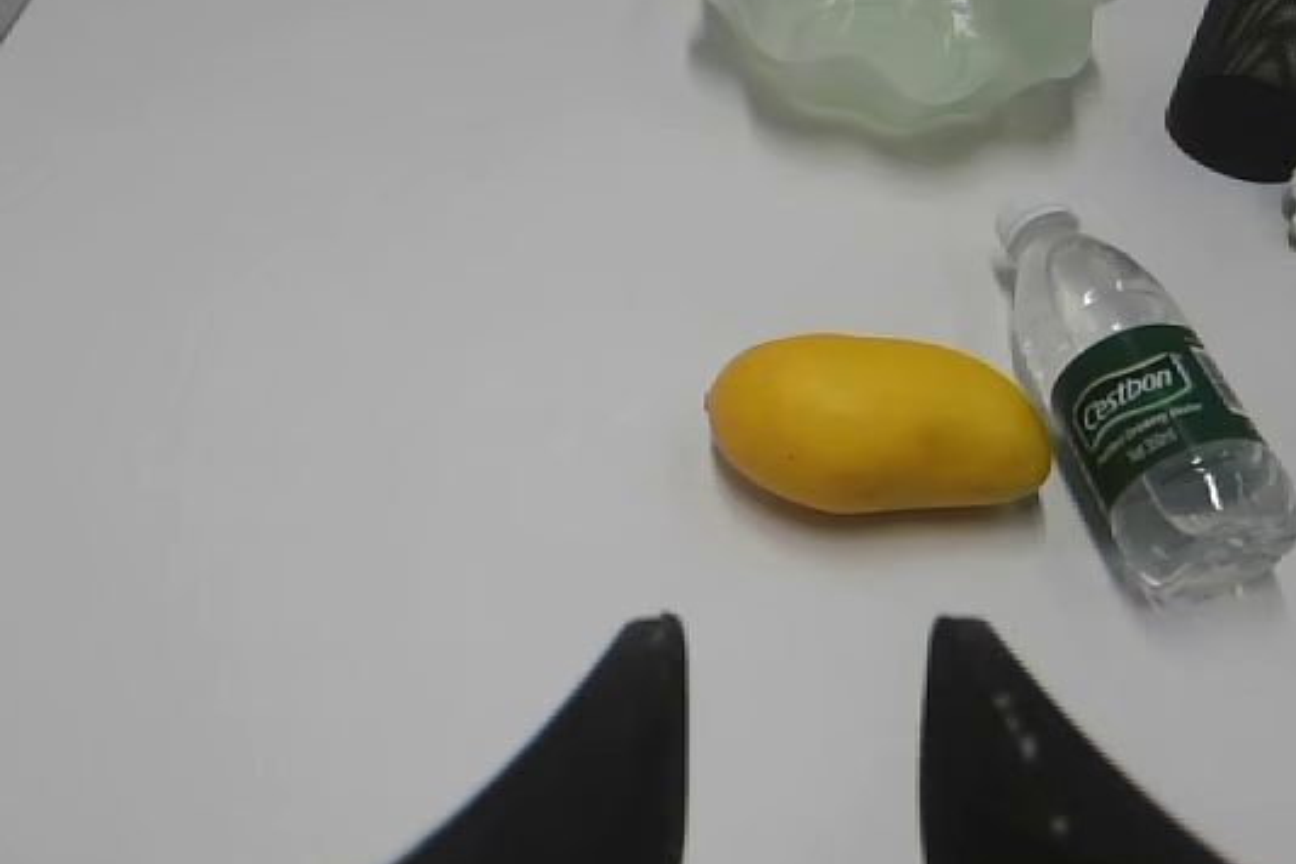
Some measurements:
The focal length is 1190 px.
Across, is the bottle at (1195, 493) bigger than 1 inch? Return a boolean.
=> true
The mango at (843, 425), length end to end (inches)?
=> 4.6 inches
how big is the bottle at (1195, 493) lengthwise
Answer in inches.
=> 6.7 inches
